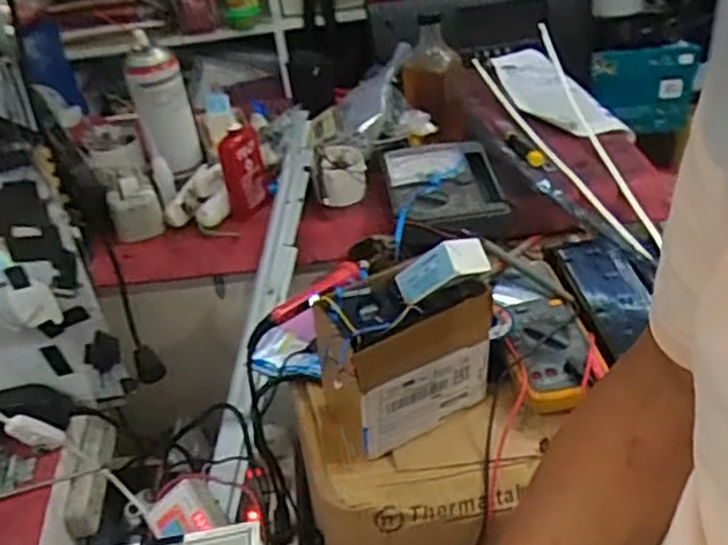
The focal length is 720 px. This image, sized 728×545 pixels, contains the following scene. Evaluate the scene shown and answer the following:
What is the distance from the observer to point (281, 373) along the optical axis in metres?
0.72

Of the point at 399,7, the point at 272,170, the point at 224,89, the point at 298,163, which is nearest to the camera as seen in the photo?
the point at 298,163

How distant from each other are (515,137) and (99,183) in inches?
20.84

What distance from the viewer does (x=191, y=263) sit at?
819 millimetres

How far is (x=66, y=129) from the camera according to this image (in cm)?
91.7

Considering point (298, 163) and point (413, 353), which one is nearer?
point (413, 353)

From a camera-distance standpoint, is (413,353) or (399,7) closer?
(413,353)

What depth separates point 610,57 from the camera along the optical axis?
5.884 ft

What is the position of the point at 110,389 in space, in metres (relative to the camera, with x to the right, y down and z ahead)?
(-0.267, 0.124, 0.763)

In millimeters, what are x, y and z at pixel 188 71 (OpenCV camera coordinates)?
(-487, -561, 2015)

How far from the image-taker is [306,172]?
0.83 metres

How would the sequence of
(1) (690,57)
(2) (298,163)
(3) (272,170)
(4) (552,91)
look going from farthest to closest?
(1) (690,57)
(4) (552,91)
(3) (272,170)
(2) (298,163)

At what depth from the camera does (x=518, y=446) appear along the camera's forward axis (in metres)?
0.63

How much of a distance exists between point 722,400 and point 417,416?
1.313 ft

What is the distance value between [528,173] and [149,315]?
489mm

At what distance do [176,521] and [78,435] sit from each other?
0.532 ft

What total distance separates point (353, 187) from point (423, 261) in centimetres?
27.1

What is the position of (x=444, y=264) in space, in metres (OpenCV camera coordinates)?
(0.066, -0.006, 0.591)

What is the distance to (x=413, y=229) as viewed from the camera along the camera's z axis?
0.77m

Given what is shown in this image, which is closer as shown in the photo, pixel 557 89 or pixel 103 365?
pixel 103 365

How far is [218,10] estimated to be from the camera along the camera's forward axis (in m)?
1.82

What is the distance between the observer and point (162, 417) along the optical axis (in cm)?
99.2

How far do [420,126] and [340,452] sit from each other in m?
0.42
